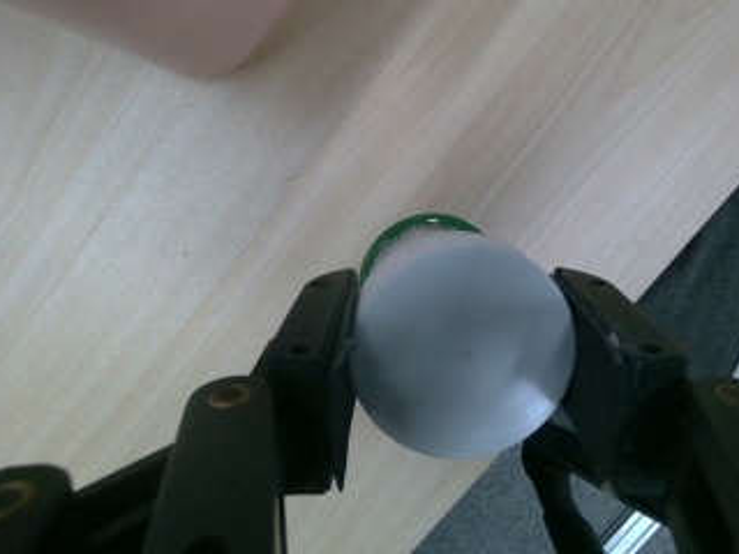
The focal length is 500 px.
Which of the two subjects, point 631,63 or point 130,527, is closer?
point 130,527

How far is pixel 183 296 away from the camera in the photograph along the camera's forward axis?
0.196 meters

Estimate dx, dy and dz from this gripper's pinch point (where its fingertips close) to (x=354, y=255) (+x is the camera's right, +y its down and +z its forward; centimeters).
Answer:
(-2.4, -1.6, 8.6)

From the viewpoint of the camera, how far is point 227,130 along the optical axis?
7.16 inches

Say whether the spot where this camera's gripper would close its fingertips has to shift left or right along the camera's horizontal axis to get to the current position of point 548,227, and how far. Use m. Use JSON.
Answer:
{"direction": "right", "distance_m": 0.056}

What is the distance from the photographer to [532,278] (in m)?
0.086

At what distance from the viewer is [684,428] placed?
0.068 metres

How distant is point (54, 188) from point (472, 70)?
0.508 ft

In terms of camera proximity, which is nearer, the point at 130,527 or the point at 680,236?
the point at 130,527

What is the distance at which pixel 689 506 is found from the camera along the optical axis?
0.065m

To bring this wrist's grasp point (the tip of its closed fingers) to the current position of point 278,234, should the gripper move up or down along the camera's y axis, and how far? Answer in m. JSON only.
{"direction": "up", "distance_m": 0.024}

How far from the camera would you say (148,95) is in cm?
17.7

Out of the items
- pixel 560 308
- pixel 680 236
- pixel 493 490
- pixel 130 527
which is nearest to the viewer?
pixel 130 527

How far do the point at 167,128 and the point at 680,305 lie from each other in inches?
11.17

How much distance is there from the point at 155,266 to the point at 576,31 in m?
0.181

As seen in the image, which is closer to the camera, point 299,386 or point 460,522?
point 299,386

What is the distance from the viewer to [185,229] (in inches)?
7.47

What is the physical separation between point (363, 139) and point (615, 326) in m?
0.131

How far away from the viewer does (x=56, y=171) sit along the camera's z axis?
181 mm

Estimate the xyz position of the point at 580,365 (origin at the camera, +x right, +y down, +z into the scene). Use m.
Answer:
(0.037, 0.016, 0.086)

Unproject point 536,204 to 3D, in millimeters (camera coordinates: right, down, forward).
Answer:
(69, -30, 200)

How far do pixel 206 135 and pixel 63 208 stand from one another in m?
0.057

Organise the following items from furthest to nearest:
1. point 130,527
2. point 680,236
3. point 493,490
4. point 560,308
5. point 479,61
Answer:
point 493,490
point 680,236
point 479,61
point 560,308
point 130,527

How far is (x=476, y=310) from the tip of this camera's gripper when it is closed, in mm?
26

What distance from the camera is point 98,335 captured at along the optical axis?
19.7 centimetres

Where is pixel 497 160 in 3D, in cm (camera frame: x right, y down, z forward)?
(5.1, -4.6, 19.4)
